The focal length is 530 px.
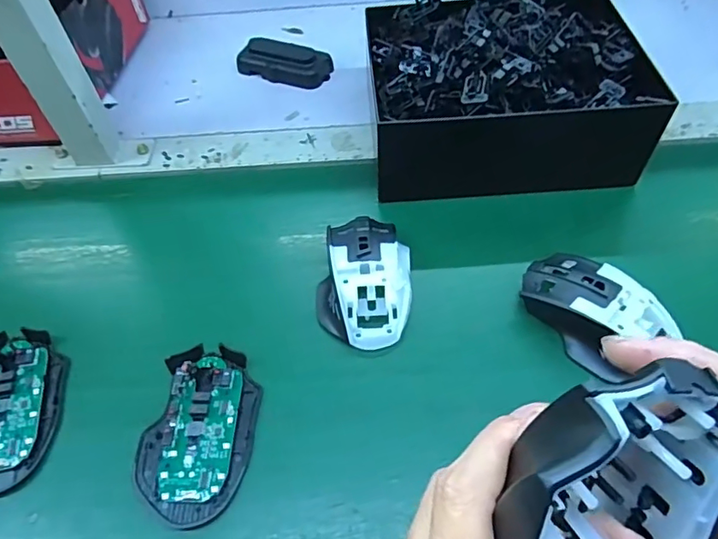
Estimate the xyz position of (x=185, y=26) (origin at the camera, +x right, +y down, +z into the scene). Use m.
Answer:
(-0.220, -0.308, 0.661)

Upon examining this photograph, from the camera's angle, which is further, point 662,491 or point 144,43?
point 144,43

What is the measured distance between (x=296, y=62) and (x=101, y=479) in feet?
1.474

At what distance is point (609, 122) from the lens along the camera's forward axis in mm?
428

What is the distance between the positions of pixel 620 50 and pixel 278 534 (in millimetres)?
453

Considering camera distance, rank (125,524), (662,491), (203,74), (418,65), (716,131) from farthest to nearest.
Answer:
(203,74) → (716,131) → (418,65) → (125,524) → (662,491)

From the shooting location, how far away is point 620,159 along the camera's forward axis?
1.483 feet

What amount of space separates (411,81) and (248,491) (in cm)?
33.9

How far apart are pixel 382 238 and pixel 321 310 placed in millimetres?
74

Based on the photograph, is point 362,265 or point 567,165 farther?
point 567,165

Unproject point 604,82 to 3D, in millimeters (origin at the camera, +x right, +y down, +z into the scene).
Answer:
(197, -150, 429)

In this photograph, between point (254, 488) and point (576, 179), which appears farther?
point (576, 179)

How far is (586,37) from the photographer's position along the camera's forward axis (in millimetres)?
457

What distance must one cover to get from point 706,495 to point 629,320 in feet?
0.739

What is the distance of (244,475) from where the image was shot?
0.337m

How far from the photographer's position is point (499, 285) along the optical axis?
0.409 m

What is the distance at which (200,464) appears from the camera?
0.334 m

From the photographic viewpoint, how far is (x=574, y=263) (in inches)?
15.69

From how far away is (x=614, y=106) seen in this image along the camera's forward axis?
0.423m

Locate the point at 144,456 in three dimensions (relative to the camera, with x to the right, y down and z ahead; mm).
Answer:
(-142, 123, 343)

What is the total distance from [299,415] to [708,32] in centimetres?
63.5

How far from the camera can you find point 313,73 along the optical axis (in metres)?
0.577

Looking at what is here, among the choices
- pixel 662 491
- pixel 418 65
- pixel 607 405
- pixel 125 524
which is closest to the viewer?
pixel 607 405
